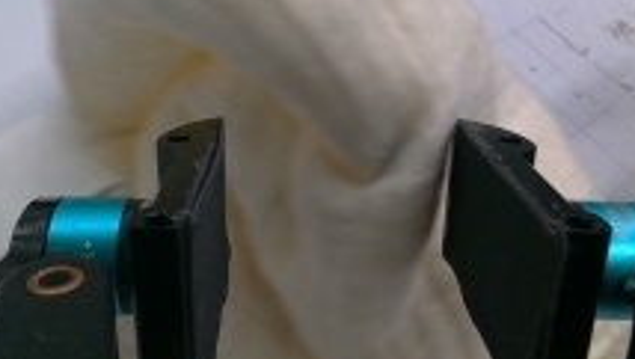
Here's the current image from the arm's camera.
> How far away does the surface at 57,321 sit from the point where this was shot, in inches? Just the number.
2.4
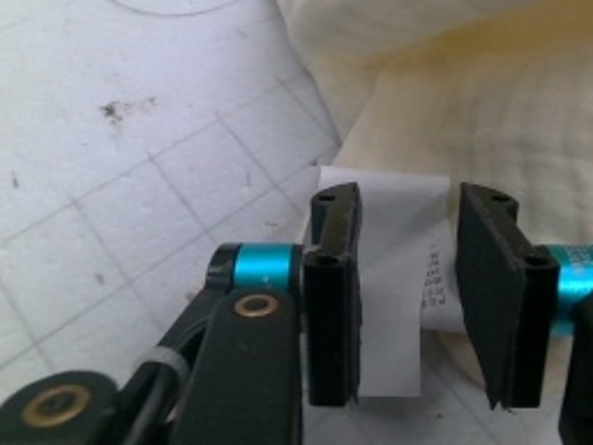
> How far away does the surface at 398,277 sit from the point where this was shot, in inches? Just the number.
3.7
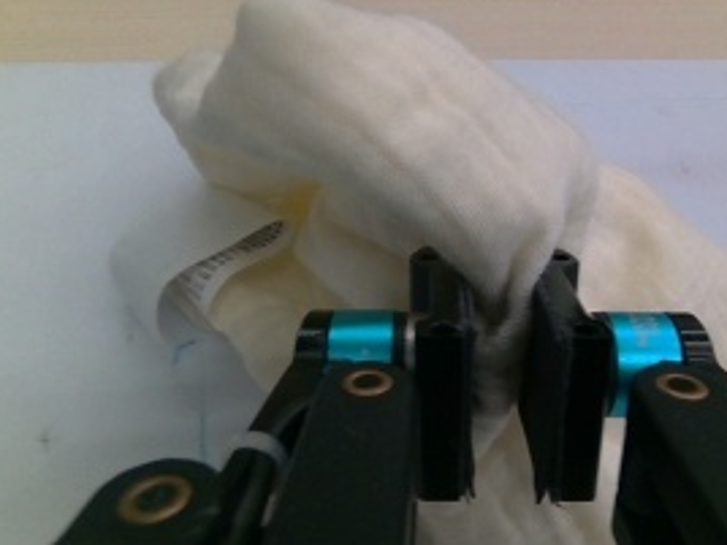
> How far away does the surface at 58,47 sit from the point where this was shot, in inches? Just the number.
9.3
